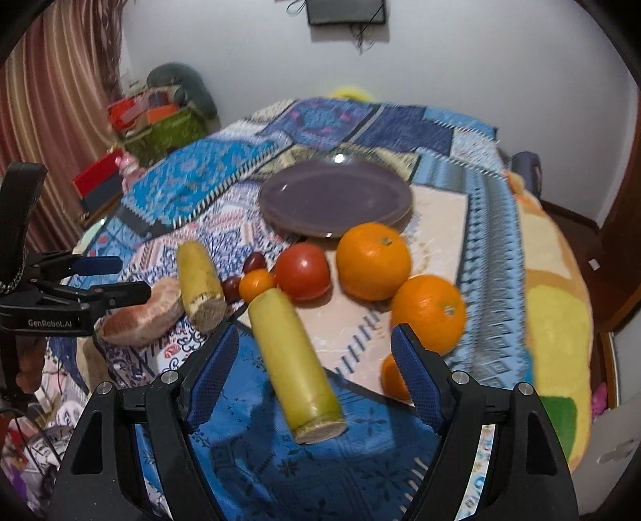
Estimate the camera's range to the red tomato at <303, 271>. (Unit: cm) 19.2
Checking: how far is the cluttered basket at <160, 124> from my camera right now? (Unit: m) 1.081
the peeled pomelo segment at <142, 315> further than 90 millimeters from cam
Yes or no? Yes.
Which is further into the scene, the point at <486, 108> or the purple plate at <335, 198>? point at <486, 108>
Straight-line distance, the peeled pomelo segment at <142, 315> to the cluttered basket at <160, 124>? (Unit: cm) 146.1
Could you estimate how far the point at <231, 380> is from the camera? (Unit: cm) 16.0
